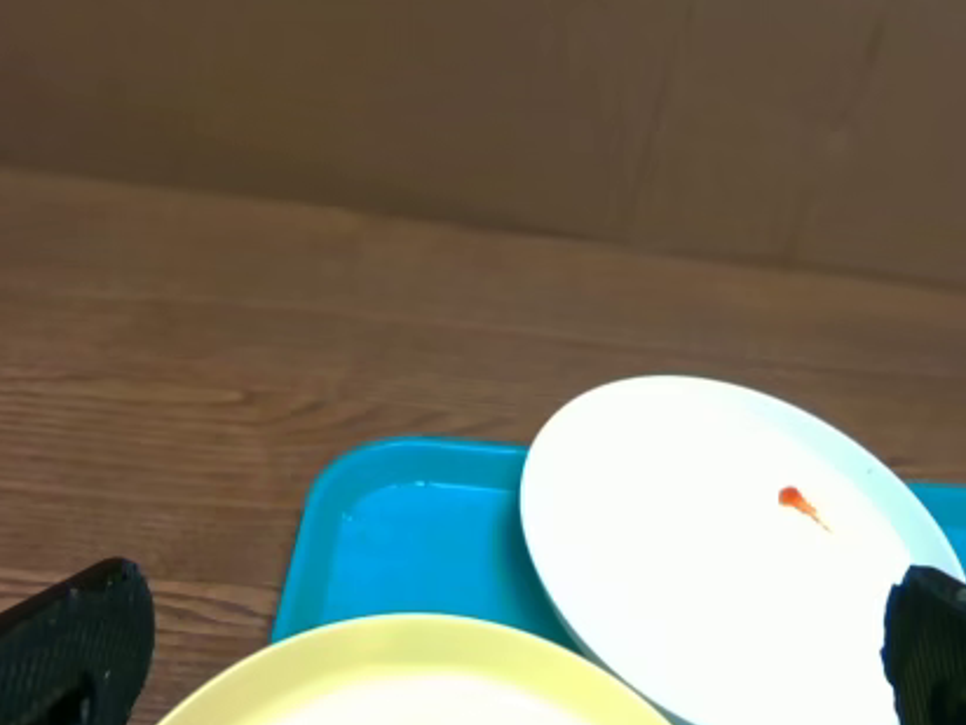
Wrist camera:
Input: the move, not forward, that aims the claw at the yellow-green plate at x=411, y=693? Roughly is fine. Don't use digits.
Output: three centimetres left; thirteen centimetres down
Input: From the wrist camera view, is the back white plate at x=728, y=529 on the gripper's left side?
Output: no
Input: how far forward along the gripper's pointing direction is the back white plate at x=728, y=529 relative to the finger tips
Roughly is fine. Don't use digits.
Output: twenty centimetres
